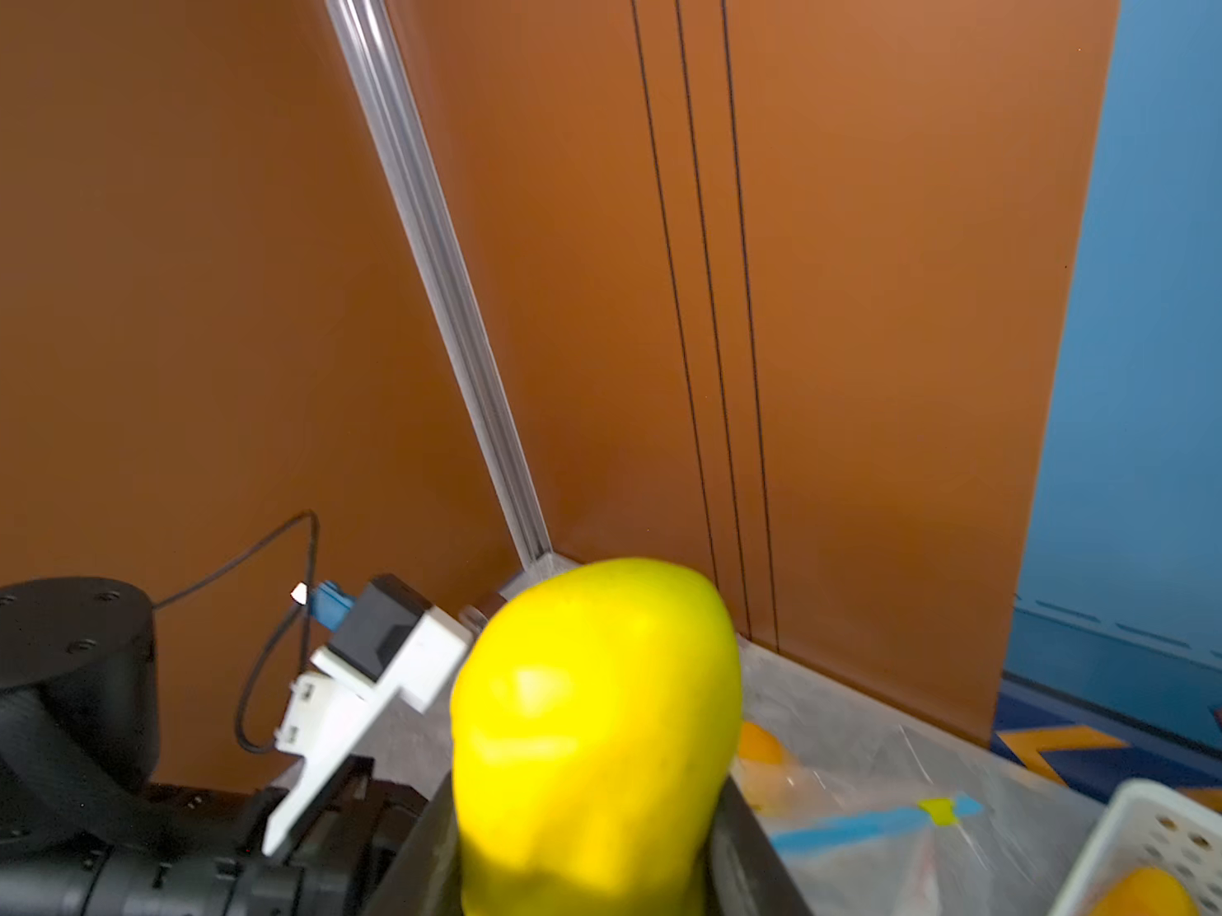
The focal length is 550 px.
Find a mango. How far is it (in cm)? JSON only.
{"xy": [599, 698], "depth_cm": 7.2}
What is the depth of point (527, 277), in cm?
62.9
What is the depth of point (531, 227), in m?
0.590
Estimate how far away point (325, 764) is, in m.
0.210
